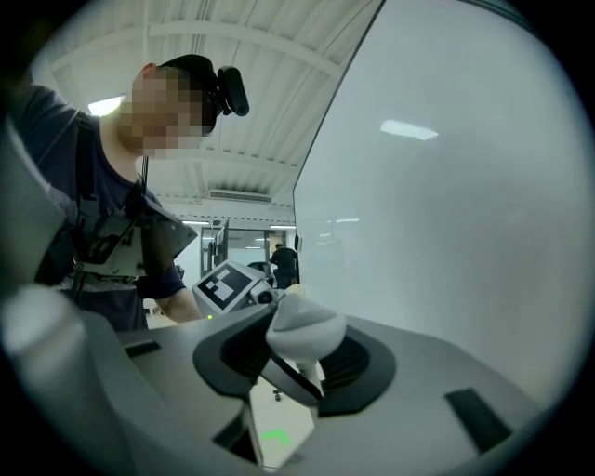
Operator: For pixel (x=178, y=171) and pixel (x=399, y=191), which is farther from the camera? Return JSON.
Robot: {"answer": "pixel (x=178, y=171)"}
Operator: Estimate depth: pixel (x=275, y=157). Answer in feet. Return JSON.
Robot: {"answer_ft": 7.4}
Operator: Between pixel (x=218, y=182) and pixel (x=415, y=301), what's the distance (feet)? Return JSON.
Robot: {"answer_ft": 11.3}
